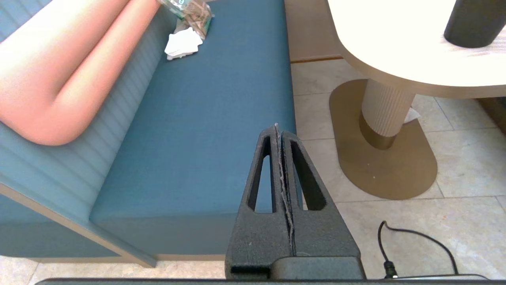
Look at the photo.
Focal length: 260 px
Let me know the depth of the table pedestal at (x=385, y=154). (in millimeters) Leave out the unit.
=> 1045
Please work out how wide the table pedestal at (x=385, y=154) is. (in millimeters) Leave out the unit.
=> 381
